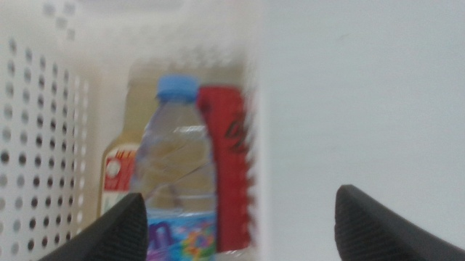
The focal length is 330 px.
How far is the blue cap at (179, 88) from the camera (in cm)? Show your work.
Actual size ≈ 3.0 cm
Opposite edges: (158, 88), (197, 88)
Size in the image = 197 − 158 = 39 px
Depth = focal length × actual size ÷ size in the image = 330 × 3.0 ÷ 39 = 25.4 cm
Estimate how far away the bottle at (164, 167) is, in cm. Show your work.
Actual size ≈ 5.7 cm
Opposite edges: (135, 167), (214, 167)
Size in the image = 214 − 135 = 79 px
Depth = focal length × actual size ÷ size in the image = 330 × 5.7 ÷ 79 = 23.8 cm
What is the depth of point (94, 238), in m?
0.09
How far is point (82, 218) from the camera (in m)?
0.31
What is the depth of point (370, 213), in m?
0.09
